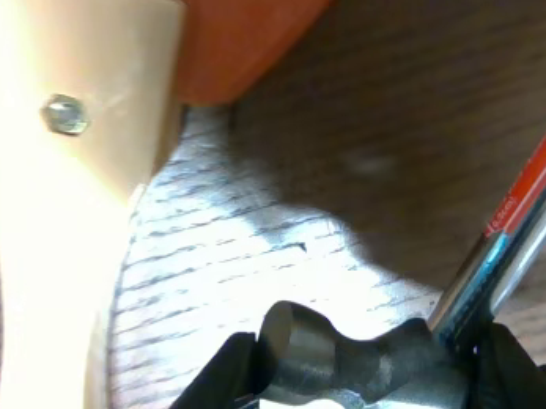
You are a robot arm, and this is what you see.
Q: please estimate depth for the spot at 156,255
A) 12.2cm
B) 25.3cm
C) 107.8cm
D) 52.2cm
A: A
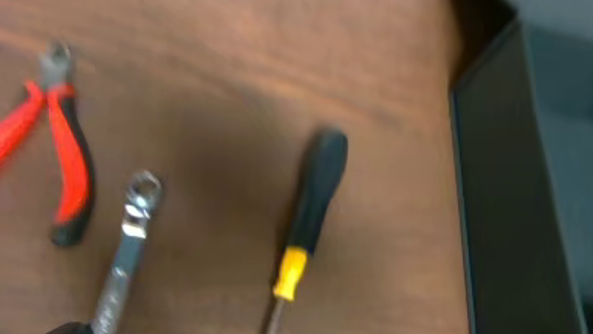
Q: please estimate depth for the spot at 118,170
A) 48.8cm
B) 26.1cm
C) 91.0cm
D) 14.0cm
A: B
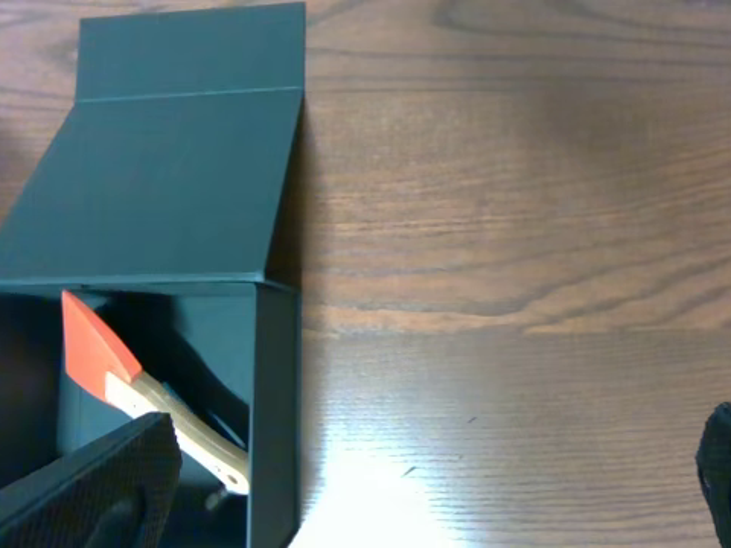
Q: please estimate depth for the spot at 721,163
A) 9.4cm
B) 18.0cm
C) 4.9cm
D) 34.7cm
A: D
